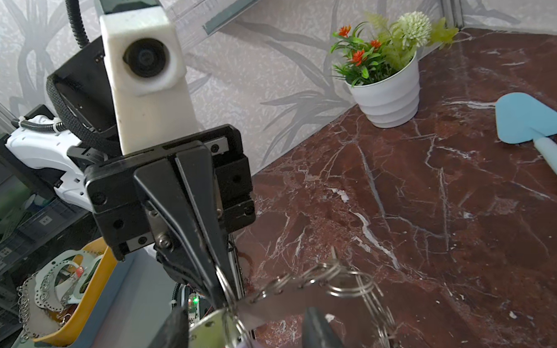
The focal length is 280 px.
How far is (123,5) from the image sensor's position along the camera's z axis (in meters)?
0.121

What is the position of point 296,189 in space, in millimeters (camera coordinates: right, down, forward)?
(33, 30, 619)

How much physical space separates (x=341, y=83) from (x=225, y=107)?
0.322 m

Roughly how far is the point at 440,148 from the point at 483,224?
15.0cm

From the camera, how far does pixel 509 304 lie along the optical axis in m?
0.344

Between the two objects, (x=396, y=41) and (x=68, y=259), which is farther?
(x=68, y=259)

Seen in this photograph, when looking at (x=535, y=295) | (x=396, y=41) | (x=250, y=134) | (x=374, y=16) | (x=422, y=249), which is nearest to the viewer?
(x=535, y=295)

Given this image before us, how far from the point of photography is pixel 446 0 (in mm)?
729

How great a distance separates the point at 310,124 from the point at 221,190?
64.8cm

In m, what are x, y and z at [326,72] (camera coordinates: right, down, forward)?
(0.121, -0.252, 0.755)

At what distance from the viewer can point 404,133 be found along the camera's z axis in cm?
58.3

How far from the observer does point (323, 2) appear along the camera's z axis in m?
0.669

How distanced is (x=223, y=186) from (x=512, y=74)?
0.607m

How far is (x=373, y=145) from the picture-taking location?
0.602 m

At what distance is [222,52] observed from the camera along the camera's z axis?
0.651m

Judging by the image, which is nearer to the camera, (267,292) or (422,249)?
(267,292)

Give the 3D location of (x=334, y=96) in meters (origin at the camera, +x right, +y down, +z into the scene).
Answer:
(0.147, -0.202, 0.795)

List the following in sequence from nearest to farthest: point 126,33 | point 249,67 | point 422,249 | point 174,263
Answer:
point 126,33, point 174,263, point 422,249, point 249,67

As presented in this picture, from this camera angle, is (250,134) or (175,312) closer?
(175,312)

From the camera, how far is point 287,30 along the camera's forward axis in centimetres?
67.2

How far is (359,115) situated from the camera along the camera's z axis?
0.685 m

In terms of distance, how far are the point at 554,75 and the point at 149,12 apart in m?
0.644

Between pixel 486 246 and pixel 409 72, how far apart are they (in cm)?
29.0
